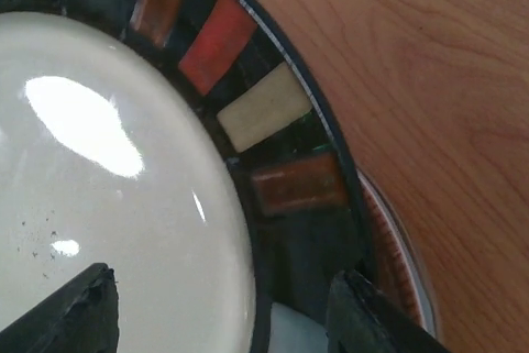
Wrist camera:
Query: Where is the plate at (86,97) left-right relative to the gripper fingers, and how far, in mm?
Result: Left by 48mm
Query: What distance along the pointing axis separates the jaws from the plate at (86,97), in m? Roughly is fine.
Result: 0.06m
